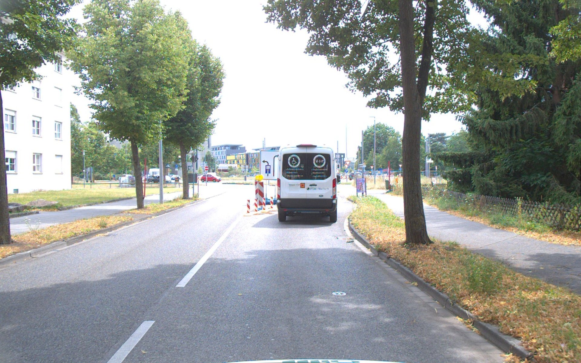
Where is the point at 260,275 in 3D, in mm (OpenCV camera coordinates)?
(-521, 1401, 7386)

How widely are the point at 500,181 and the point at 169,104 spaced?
47.5 ft

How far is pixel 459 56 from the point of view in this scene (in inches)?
428

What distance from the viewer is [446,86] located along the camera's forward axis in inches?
443

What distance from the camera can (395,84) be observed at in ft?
38.1

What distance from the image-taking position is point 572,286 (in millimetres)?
6084

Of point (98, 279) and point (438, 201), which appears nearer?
point (98, 279)

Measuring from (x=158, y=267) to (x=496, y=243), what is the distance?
672cm

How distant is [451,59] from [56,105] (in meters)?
38.2

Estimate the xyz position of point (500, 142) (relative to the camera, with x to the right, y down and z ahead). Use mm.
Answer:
(8775, -1470, 20926)

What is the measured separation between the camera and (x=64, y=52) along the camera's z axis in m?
10.3

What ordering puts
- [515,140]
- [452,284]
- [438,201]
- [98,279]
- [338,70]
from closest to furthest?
1. [452,284]
2. [98,279]
3. [338,70]
4. [515,140]
5. [438,201]

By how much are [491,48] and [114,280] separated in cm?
740

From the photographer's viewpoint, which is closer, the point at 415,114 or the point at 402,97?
the point at 415,114

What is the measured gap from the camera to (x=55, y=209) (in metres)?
20.8

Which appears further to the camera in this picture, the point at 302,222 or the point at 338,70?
the point at 302,222

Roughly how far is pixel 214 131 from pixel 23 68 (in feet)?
68.8

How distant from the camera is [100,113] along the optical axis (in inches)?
733

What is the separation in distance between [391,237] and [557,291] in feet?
16.4

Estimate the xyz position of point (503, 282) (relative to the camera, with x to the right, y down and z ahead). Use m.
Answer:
(2.70, 1.28, 6.31)

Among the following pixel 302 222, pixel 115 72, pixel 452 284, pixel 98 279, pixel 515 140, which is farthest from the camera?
pixel 515 140

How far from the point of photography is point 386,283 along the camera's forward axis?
278 inches

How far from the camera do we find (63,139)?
4213cm
